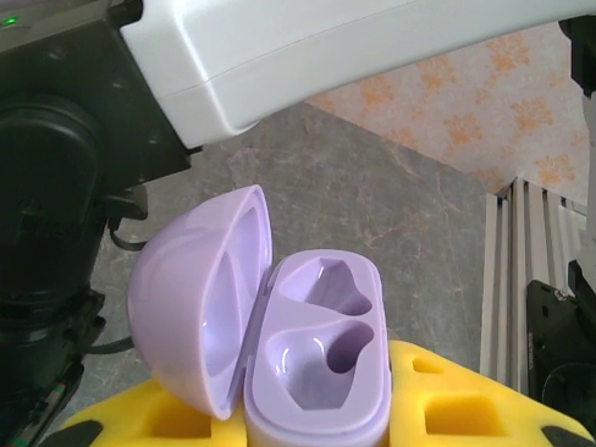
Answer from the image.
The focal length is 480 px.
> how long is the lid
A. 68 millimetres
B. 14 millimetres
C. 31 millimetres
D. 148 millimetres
C.
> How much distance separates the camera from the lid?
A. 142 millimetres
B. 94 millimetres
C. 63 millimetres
C.
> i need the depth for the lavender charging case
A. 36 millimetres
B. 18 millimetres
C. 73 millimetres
C.
